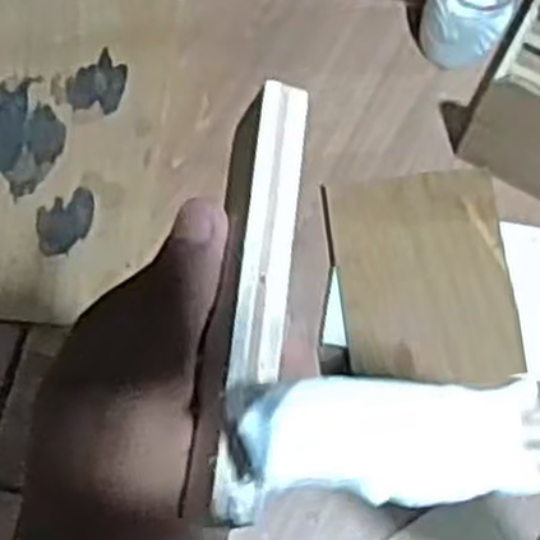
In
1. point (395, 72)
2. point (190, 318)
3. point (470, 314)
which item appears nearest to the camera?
point (190, 318)

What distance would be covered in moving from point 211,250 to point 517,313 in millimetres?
539

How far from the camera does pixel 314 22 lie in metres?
0.857

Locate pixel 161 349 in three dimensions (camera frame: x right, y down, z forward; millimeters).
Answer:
(-28, 21, 265)

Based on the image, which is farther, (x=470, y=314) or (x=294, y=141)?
(x=470, y=314)

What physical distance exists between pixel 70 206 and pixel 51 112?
0.258 ft

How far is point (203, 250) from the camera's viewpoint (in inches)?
10.80

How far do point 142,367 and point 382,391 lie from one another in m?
0.067

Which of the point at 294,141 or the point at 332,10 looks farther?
the point at 332,10

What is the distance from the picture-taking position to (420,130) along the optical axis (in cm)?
83.0

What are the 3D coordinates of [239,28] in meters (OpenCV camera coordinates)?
(-0.025, -0.196, 0.849)

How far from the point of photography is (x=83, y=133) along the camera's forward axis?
80.4cm

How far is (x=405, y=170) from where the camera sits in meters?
0.814

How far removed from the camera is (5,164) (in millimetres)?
793

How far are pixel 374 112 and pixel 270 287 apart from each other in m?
0.597

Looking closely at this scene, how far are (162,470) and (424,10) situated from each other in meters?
0.647

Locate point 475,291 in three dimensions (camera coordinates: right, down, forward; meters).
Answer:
(0.157, 0.017, 0.776)

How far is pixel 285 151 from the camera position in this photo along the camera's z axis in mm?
270

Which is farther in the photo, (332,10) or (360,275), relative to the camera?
(332,10)

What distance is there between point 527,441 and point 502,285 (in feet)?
1.789

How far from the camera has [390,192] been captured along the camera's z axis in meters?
0.795

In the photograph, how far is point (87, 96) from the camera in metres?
0.812

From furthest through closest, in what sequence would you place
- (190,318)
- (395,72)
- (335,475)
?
(395,72) > (190,318) > (335,475)
